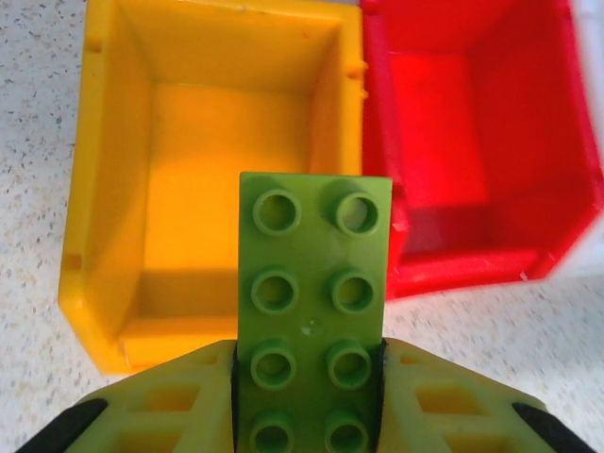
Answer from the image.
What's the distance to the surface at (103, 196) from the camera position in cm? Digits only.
15.6
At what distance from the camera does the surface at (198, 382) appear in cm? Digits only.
6.8
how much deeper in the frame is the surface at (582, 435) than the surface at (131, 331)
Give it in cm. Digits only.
7.9
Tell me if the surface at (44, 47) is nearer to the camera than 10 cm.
no
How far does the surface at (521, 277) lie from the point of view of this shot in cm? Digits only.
22.5
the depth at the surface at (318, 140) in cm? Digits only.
21.0
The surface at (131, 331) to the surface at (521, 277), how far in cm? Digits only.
22.4
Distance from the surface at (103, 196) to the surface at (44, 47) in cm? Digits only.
13.5
